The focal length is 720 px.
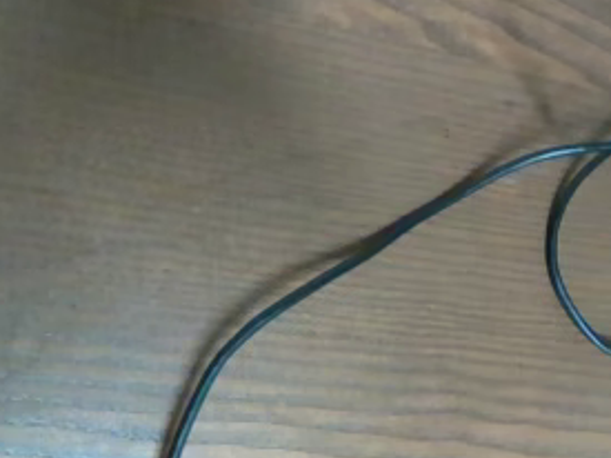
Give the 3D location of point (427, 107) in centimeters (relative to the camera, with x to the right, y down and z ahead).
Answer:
(5.3, -5.2, 31.2)

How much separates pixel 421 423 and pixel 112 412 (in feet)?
0.408

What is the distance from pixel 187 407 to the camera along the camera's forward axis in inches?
10.17

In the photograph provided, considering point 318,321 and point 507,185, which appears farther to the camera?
point 507,185

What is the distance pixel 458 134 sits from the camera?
1.039 feet

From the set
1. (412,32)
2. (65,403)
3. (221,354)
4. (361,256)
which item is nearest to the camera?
(65,403)

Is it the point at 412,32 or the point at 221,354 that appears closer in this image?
the point at 221,354

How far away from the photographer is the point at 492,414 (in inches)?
12.18

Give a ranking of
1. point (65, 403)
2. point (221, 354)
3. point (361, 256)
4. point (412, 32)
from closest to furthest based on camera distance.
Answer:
1. point (65, 403)
2. point (221, 354)
3. point (361, 256)
4. point (412, 32)

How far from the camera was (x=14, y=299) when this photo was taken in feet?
0.787

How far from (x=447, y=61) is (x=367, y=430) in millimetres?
162

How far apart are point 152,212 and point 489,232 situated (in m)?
0.149

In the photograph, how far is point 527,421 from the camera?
317mm

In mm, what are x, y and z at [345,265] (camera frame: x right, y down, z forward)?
(16, 15, 288)

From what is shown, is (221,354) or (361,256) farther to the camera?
(361,256)

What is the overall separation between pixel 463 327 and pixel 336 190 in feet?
0.269

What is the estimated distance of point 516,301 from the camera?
320 mm

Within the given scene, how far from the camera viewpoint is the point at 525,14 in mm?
339

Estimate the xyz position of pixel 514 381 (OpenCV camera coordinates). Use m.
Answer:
(0.093, 0.068, 0.315)

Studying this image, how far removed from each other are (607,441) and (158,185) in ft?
0.782

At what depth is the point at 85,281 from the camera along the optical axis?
249mm

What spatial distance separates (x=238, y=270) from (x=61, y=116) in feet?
0.270

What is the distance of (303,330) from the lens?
27.9cm
